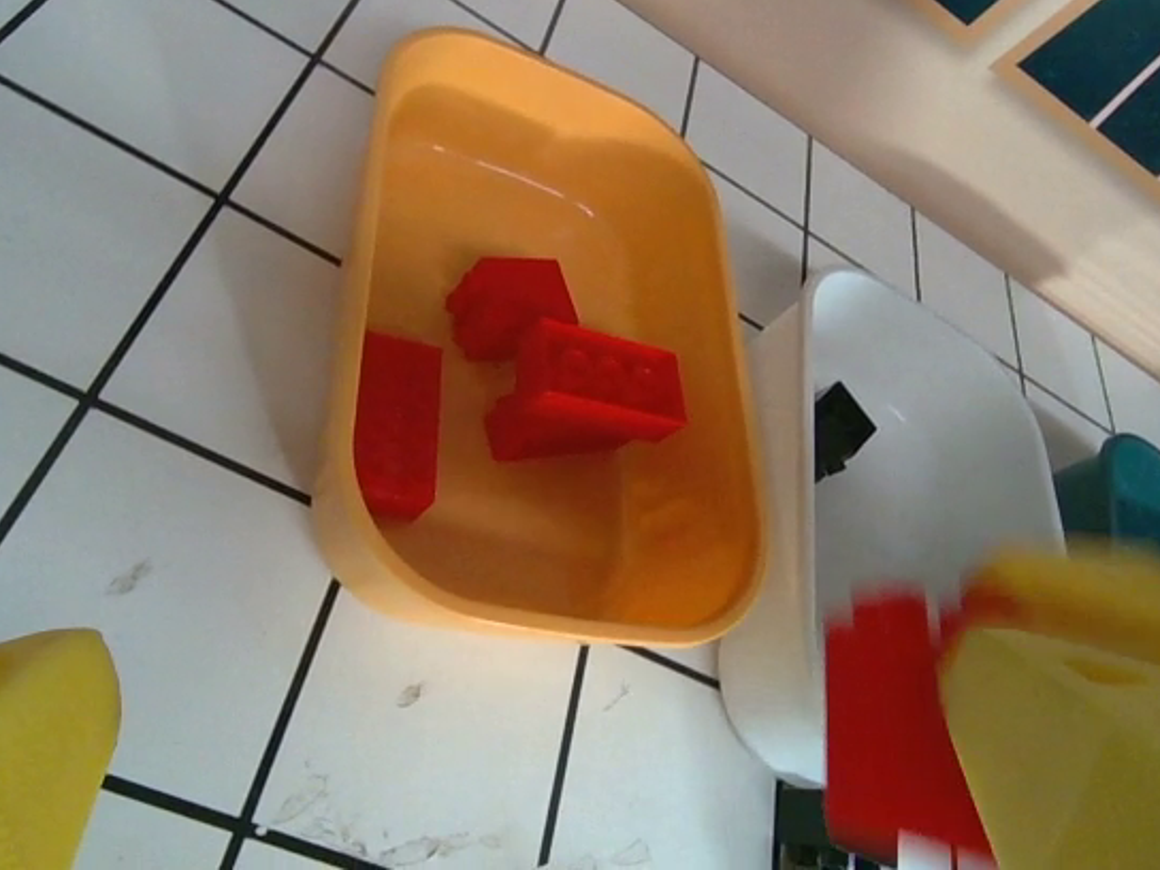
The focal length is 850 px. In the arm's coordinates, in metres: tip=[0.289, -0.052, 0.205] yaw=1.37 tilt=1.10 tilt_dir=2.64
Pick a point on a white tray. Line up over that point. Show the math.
White tray: at (928, 487)
Where the gripper would land: (181, 796)
Gap right in the image ≈ 0.356 m
Gap up in the image ≈ 0.166 m
Image right, in the arm's axes = (cos(yaw), sin(yaw)) = (cos(1.37), sin(1.37)) = (0.199, 0.980)
Image up, in the arm's axes = (-sin(yaw), cos(yaw)) = (-0.980, 0.199)
Move = gap right × image right + gap up × image up = 0.356 × (0.199, 0.980) + 0.166 × (-0.980, 0.199) = (-0.092, 0.382) m
Target = tip + move = (0.289, -0.052) + (-0.092, 0.382) = (0.197, 0.330) m
Distance to move = √((-0.092)² + 0.382²) = 0.393 m
Lined up already (within 0.02 m)? 0.393 ≥ 0.02, so no
